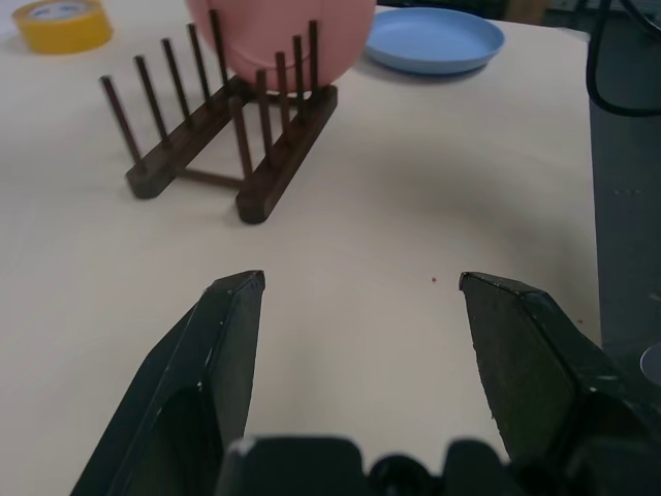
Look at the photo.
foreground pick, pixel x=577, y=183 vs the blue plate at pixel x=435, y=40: pixel x=577, y=183
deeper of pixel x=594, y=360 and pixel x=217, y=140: pixel x=217, y=140
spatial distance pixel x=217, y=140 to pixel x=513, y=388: 36.8 centimetres
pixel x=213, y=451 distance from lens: 6.6 centimetres
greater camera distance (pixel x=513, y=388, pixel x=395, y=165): pixel x=395, y=165
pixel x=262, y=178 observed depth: 31.3 centimetres
